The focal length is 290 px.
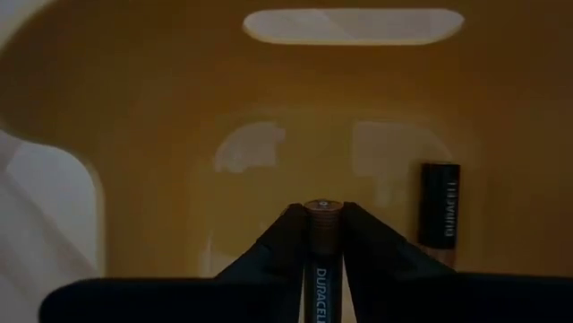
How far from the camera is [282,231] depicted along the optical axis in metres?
0.08

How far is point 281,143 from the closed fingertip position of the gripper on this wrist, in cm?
4.3

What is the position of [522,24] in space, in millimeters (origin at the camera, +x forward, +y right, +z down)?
(112, 91, -54)

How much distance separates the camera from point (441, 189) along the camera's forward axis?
120 mm

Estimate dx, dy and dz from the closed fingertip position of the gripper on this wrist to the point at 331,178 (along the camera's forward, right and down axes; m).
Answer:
(0.024, 0.009, -0.012)

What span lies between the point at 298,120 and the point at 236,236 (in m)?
0.06

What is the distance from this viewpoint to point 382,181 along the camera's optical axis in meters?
0.13

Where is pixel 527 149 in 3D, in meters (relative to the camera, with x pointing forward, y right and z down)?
(0.117, 0.097, -0.006)

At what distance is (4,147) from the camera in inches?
6.86

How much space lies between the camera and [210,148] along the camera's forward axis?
0.15 meters

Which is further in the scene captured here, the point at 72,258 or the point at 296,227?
the point at 72,258

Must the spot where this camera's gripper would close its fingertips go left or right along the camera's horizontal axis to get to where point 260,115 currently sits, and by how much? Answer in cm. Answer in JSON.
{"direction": "left", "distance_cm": 2.4}

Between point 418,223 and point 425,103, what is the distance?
5.2 cm

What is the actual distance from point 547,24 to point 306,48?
0.09 m

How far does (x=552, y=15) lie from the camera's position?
0.11m

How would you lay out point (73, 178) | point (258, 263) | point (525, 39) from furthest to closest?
point (73, 178) → point (525, 39) → point (258, 263)

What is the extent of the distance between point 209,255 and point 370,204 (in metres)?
0.08

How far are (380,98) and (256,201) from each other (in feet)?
0.24

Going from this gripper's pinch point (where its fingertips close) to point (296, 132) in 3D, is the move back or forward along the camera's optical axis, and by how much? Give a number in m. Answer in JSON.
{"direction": "forward", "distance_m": 0.027}

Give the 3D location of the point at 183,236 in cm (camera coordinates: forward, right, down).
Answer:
(14.9, -5.4, 3.7)

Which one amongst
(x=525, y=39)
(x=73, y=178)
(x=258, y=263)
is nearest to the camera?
(x=258, y=263)

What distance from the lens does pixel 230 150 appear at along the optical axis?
144 millimetres

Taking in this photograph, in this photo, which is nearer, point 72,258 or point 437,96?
point 437,96

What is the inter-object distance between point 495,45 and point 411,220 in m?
0.08

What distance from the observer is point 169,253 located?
0.487 feet

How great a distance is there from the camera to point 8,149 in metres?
0.17

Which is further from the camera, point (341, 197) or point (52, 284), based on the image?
point (52, 284)
